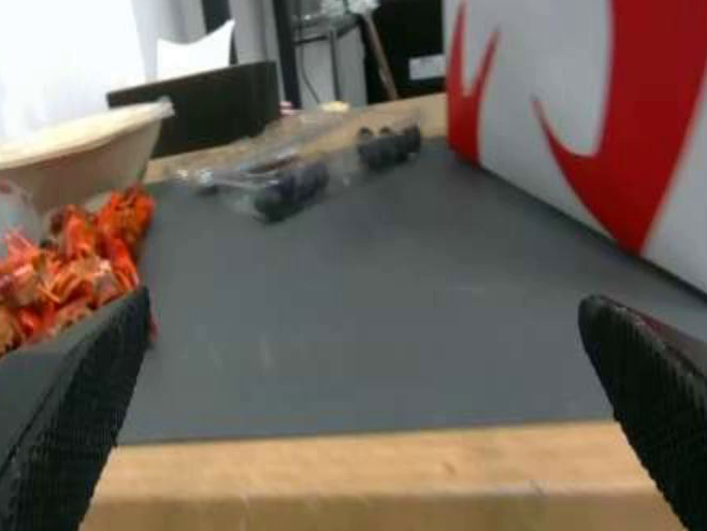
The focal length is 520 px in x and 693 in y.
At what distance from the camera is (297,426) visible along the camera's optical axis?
0.682 ft

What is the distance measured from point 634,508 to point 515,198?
224 millimetres

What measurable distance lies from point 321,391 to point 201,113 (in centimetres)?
58.2

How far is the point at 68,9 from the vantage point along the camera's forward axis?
803 mm

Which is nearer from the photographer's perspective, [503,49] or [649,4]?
[649,4]

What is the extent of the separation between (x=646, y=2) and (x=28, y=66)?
3.009 ft

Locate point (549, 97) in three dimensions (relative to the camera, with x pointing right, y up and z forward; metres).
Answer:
(0.112, 0.073, 0.310)

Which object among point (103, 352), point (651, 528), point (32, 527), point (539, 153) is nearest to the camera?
point (32, 527)

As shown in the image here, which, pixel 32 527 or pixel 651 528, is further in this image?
pixel 651 528

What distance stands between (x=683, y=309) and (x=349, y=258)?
176mm

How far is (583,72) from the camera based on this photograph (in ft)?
0.916

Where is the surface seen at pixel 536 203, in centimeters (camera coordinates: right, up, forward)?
(11.9, 3.0, 35.1)

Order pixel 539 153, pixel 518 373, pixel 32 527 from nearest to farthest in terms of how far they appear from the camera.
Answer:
pixel 32 527, pixel 518 373, pixel 539 153

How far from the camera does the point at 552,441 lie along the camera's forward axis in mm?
183

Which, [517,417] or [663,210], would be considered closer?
[517,417]

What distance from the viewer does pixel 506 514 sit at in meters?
0.171

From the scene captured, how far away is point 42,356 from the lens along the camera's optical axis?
0.290 ft

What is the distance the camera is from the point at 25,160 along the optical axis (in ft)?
1.350

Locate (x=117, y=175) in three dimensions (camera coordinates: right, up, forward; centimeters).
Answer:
(-22.4, 6.3, 47.9)

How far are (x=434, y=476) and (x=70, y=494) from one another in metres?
0.122

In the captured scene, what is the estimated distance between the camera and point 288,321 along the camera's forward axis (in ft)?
0.912

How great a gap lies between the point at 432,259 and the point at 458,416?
0.395 ft

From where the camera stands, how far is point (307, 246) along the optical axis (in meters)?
0.359
